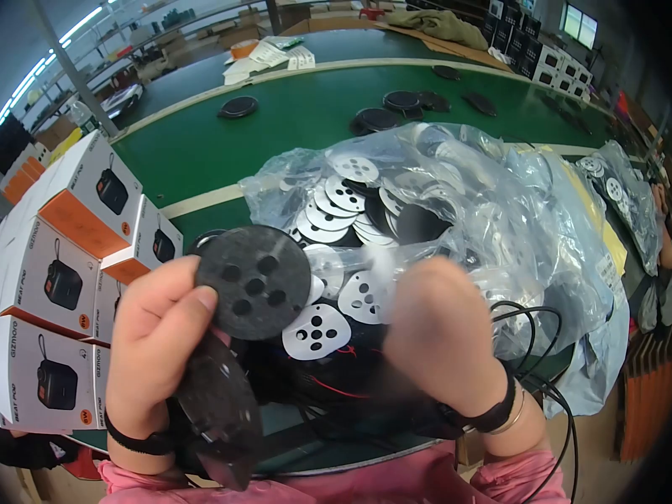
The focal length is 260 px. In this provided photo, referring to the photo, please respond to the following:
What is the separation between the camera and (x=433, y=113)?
1.638 ft

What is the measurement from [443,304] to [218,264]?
124 millimetres

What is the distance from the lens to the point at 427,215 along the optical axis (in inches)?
11.51

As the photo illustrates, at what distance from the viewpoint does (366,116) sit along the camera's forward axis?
48.1 cm

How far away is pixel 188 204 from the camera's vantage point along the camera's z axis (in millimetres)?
383

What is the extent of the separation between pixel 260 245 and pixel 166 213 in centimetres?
36.6

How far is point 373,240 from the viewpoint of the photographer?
0.958ft

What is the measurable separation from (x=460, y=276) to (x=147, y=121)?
34.42 inches

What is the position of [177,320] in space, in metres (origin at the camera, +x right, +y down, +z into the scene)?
(-0.068, 0.030, 0.095)

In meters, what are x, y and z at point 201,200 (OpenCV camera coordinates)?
(-0.222, -0.088, 0.383)

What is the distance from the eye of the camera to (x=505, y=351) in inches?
9.66

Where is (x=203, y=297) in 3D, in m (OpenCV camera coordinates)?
(-0.063, 0.022, 0.111)

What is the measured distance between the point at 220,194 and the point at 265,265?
30.6 cm

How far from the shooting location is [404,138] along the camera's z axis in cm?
36.6

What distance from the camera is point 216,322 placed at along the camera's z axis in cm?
12.4

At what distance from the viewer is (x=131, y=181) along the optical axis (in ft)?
0.775

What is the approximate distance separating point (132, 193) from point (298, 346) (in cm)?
26.4
